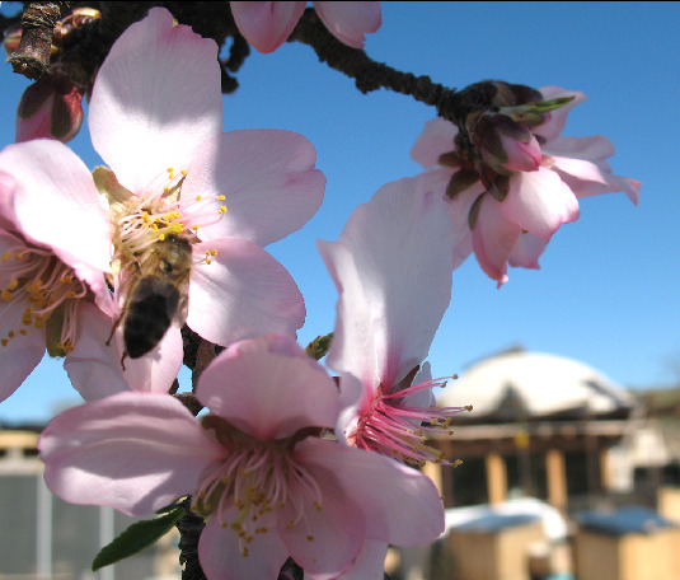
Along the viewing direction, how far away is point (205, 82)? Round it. 0.10 m.
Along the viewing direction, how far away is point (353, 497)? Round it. 0.10 m.
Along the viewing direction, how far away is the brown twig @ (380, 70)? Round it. 0.12 m.
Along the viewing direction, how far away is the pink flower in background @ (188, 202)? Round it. 0.11 m.
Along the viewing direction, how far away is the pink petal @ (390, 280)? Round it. 0.10 m.
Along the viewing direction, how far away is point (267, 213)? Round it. 0.11 m.
